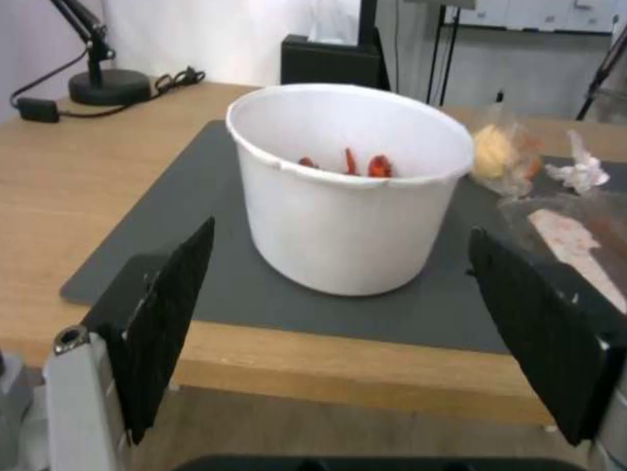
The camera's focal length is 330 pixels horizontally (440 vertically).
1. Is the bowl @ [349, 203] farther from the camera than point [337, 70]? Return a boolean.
false
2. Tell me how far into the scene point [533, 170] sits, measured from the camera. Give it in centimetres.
44.7 cm
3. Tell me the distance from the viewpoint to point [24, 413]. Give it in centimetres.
7.0 cm
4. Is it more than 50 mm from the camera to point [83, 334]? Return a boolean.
true
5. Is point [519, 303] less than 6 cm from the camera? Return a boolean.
false
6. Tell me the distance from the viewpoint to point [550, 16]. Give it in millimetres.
2588 mm
